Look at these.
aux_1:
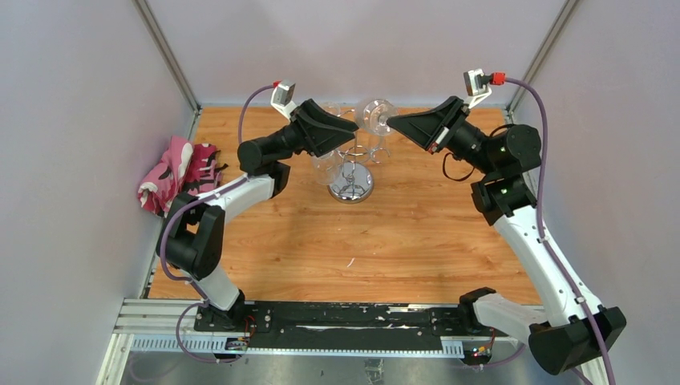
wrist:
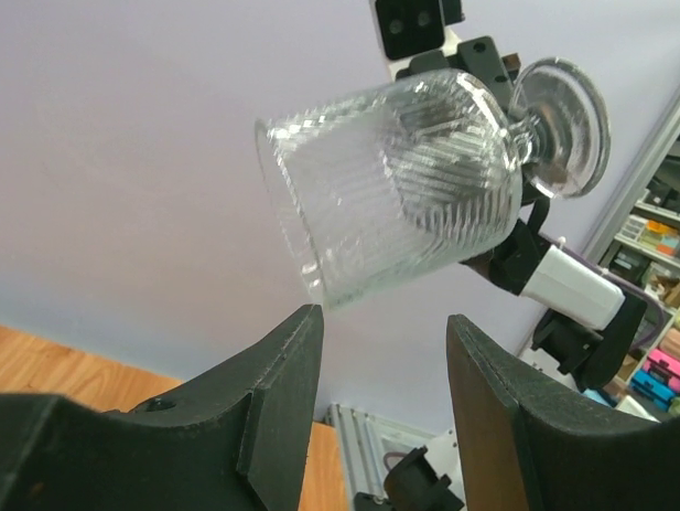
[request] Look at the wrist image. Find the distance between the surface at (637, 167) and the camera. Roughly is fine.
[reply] Roughly 0.78 metres
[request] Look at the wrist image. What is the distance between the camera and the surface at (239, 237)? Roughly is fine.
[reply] Roughly 0.76 metres
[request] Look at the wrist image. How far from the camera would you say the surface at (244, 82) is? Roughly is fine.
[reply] Roughly 0.69 metres
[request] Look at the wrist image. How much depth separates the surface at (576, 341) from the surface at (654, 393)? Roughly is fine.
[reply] Roughly 2.91 metres
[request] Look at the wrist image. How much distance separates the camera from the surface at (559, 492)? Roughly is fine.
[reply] Roughly 0.05 metres
